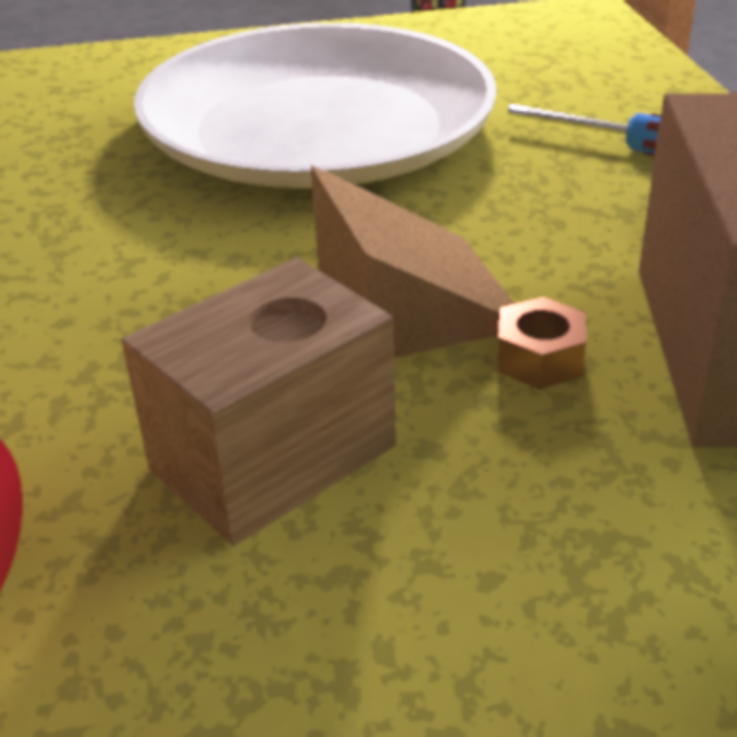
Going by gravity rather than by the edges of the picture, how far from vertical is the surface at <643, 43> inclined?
90°
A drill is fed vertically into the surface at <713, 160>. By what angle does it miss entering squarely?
0°
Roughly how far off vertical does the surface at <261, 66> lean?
62°
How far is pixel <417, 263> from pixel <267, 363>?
11 cm
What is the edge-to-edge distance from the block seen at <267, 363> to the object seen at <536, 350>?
6 cm
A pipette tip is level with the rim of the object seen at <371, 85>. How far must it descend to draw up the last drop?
2 cm
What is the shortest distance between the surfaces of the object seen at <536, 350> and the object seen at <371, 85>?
12 cm
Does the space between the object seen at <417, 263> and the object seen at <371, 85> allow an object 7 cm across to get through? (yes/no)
no
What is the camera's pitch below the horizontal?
38°
